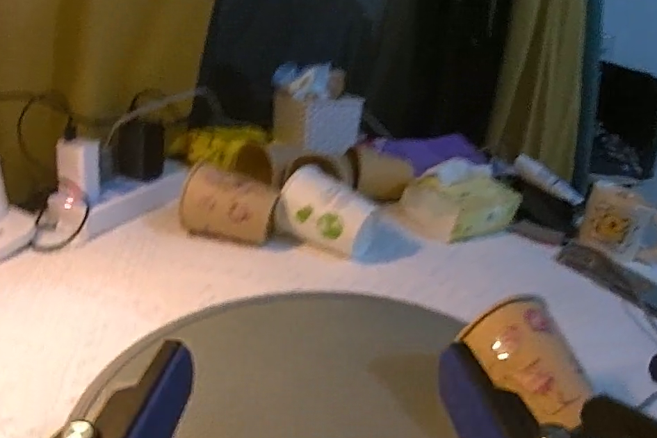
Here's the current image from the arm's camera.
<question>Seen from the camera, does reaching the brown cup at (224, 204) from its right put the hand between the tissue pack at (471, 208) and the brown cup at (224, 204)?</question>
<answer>yes</answer>
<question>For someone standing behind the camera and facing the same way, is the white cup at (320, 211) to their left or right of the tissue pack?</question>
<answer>left</answer>
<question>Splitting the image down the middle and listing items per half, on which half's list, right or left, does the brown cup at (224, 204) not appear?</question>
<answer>right</answer>
